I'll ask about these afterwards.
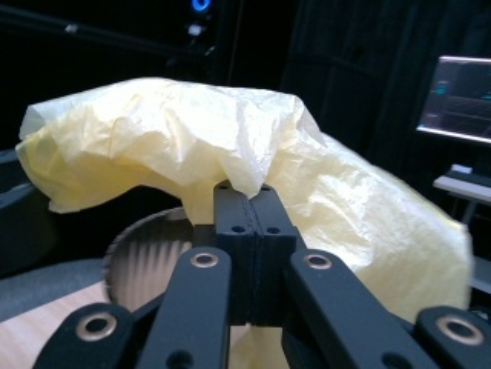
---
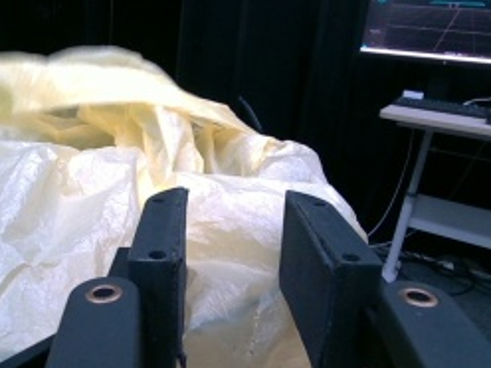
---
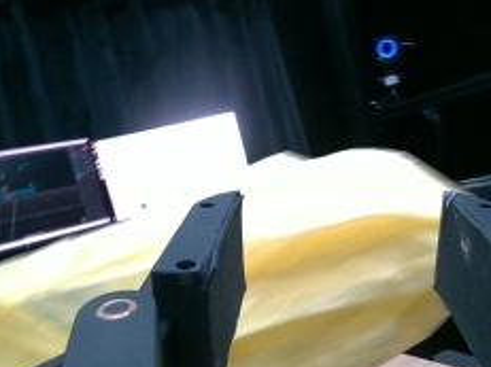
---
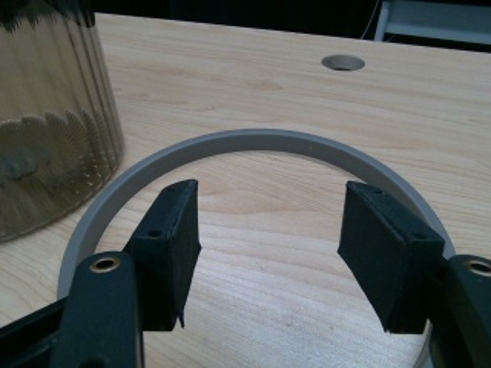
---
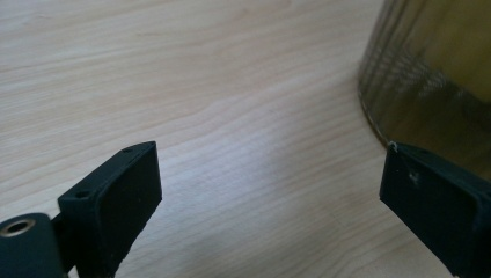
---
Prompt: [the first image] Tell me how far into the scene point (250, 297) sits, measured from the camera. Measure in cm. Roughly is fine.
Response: 9

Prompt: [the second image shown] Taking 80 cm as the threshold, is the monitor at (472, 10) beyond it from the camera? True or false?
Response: True

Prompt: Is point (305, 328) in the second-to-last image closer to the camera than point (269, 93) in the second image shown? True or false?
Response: True

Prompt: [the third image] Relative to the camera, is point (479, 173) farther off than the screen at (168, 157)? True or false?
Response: False

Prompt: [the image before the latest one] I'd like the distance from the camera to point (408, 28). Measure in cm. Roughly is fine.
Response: 157

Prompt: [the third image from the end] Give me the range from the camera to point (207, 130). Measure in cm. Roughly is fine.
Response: 207

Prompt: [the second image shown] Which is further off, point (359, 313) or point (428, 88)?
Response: point (428, 88)

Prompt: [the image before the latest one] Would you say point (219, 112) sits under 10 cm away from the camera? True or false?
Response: False

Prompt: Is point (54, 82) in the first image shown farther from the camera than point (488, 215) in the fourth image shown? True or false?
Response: True

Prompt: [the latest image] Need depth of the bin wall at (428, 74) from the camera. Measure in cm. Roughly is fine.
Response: 11

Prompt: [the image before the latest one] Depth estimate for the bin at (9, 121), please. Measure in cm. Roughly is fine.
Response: 17

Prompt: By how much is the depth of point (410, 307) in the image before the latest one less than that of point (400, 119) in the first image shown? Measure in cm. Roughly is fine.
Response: 187

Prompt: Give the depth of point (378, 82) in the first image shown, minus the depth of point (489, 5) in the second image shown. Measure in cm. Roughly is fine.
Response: 34

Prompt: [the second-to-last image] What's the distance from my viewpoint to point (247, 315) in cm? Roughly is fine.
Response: 17

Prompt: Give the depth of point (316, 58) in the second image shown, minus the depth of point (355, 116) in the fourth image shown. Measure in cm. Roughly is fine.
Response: 174

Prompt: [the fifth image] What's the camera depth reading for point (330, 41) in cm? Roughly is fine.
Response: 20

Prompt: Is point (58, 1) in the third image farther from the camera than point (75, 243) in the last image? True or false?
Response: True

